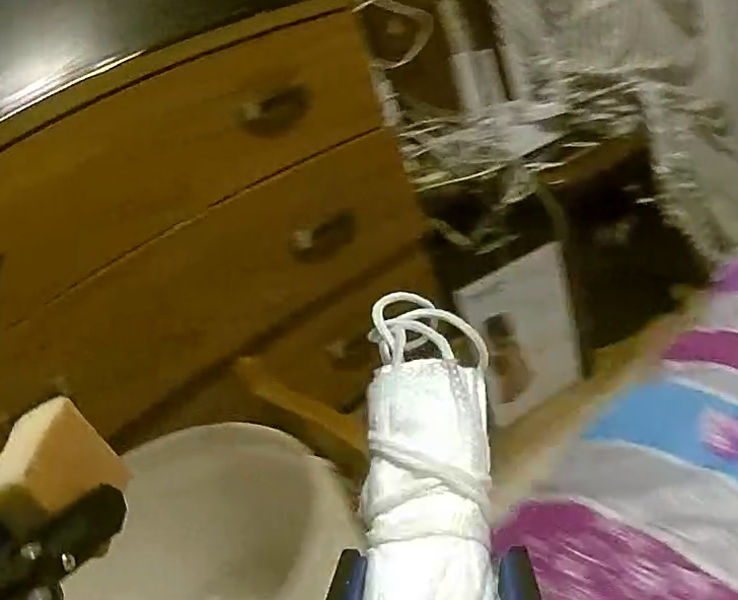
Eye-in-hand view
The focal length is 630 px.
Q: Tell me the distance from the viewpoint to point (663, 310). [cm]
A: 131.6 cm
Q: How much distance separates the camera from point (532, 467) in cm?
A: 103.8 cm
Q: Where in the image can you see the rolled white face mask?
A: (428, 556)
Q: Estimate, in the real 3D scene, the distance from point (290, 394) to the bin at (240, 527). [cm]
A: 11.5 cm
